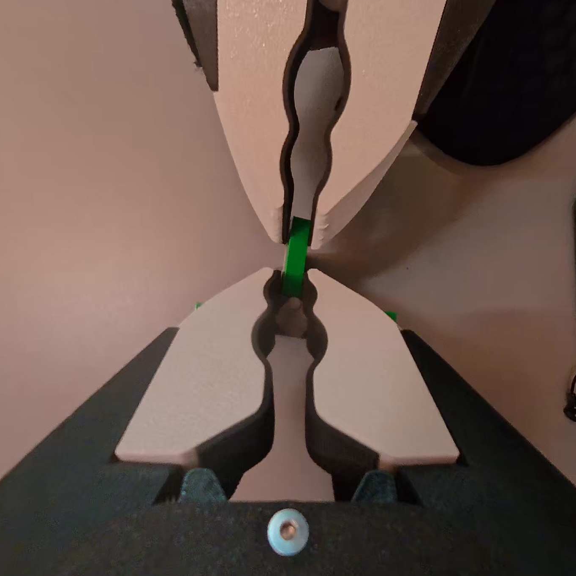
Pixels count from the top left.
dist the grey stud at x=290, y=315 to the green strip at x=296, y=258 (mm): 23
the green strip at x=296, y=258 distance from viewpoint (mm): 136
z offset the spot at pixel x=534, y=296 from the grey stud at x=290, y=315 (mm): 71
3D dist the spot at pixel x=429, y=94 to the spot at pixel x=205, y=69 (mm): 69
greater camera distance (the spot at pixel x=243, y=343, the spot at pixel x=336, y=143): spot at pixel x=336, y=143
